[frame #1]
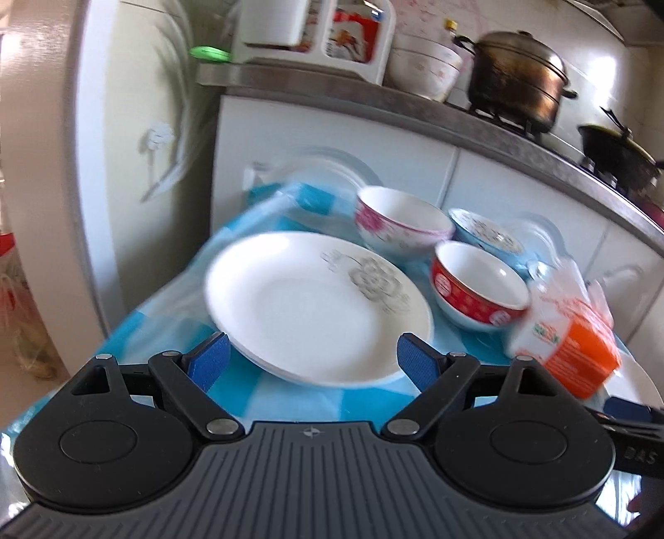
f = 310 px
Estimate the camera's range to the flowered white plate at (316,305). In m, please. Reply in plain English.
0.250 m.
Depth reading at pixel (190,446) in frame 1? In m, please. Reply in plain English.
Looks like 0.051 m.
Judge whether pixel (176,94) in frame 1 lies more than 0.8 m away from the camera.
No.
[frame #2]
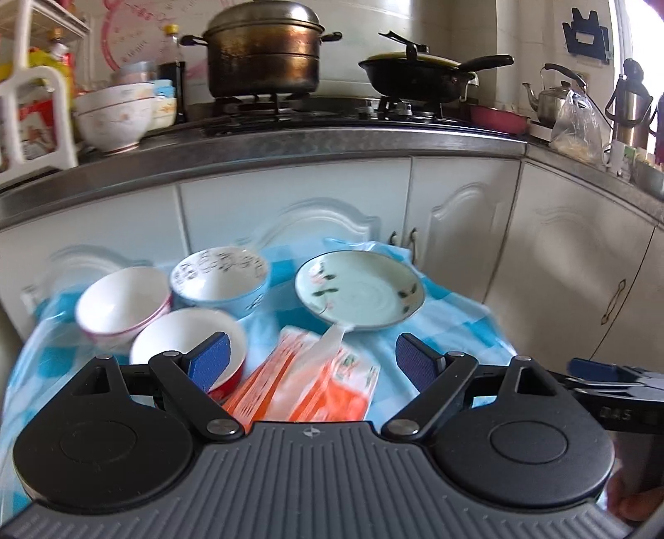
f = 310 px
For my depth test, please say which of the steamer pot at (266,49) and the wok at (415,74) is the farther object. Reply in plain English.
The wok is deeper.
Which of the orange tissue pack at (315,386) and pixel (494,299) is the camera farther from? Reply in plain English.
I'd go with pixel (494,299).
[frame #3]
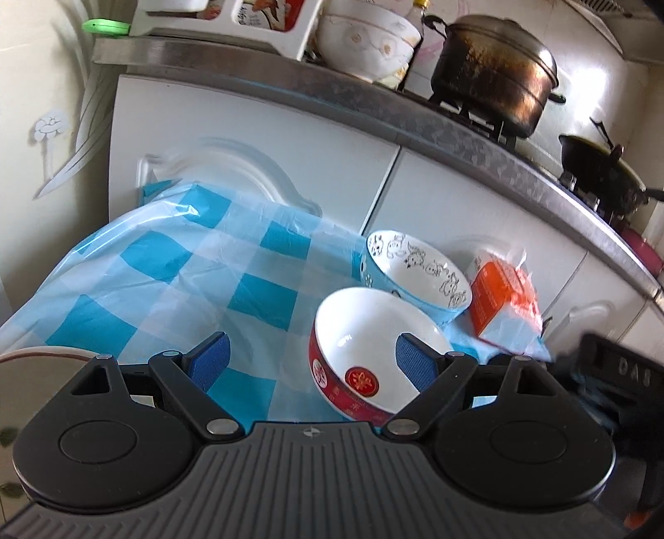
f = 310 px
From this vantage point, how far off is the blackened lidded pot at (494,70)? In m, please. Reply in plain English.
Roughly 0.379 m.
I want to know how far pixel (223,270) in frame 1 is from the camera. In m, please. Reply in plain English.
Looks like 0.222 m.
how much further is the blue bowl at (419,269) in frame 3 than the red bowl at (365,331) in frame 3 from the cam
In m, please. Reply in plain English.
I'd say 0.110 m.
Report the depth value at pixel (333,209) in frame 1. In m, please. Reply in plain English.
I'd say 0.429 m.
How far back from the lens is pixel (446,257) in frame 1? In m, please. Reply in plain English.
Somewhere near 0.296 m.
